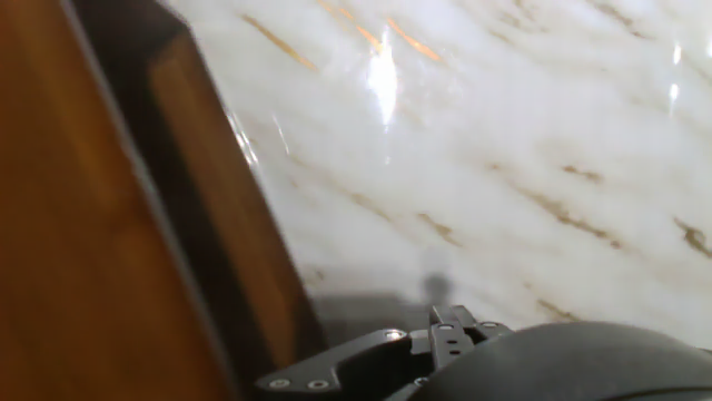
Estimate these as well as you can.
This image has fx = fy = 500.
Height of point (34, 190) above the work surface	27 cm
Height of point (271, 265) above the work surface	2 cm
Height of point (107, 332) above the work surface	27 cm
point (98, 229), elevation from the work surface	27 cm
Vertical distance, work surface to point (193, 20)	0 cm
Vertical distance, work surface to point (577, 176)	0 cm
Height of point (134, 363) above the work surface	27 cm
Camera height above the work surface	50 cm
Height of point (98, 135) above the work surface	27 cm
